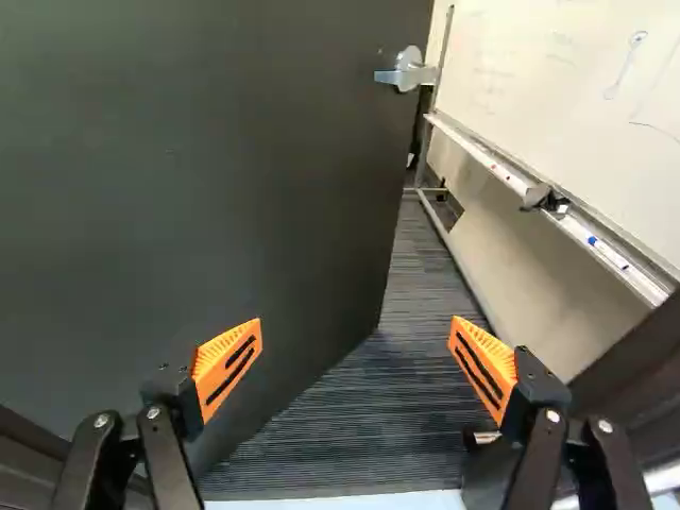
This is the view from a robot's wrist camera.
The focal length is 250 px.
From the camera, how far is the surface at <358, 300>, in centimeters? 95.7 cm
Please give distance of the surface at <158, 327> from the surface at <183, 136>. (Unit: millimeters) 335 mm
